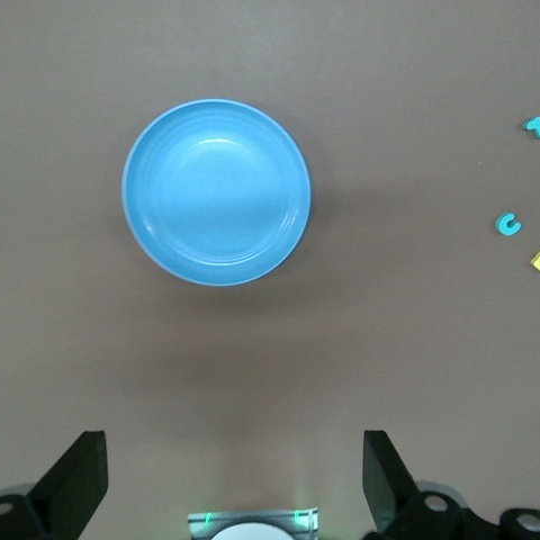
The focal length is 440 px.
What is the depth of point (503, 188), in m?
0.484
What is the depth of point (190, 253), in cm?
49.4
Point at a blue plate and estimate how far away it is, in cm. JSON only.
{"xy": [216, 180], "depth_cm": 47.0}
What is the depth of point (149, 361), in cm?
55.4
